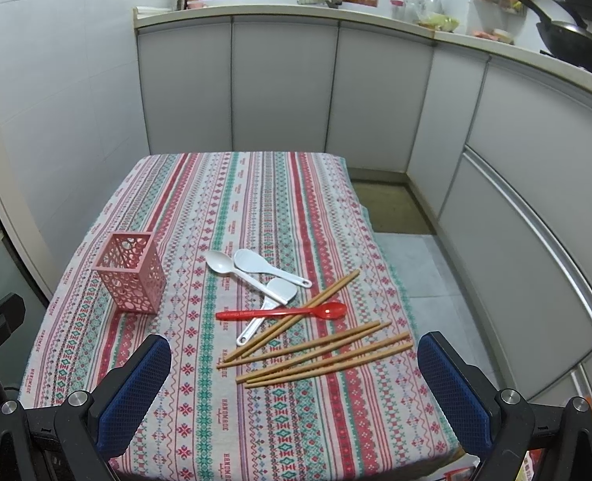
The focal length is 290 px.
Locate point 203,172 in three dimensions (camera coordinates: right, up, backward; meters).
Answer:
(-0.235, 0.175, -0.707)

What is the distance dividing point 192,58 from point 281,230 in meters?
0.862

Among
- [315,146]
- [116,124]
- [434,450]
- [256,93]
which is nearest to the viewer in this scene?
[434,450]

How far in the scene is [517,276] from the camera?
1.884 feet

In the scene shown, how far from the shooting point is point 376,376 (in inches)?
13.45

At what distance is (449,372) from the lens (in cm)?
6.7

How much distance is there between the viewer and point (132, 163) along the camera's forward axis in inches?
39.81

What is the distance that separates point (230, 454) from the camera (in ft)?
0.841

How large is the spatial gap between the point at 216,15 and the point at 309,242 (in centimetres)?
91.7

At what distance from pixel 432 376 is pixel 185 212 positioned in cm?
57.8

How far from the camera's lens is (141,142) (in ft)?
3.504

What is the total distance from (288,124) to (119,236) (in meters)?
0.920

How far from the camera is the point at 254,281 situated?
0.433 meters

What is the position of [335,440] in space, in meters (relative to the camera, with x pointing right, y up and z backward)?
(0.045, -0.229, -0.278)

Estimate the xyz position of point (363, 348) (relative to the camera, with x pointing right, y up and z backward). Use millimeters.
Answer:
(91, -145, -370)

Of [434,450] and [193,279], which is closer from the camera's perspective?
[434,450]

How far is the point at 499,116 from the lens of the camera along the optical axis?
24.07 inches

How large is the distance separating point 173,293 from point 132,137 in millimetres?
878

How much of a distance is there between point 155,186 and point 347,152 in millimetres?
839

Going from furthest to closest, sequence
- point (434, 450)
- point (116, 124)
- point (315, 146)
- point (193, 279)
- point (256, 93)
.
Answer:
point (315, 146) → point (256, 93) → point (116, 124) → point (193, 279) → point (434, 450)

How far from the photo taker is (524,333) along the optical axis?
52.4cm

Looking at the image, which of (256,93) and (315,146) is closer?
(256,93)

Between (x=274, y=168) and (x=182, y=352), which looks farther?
(x=274, y=168)
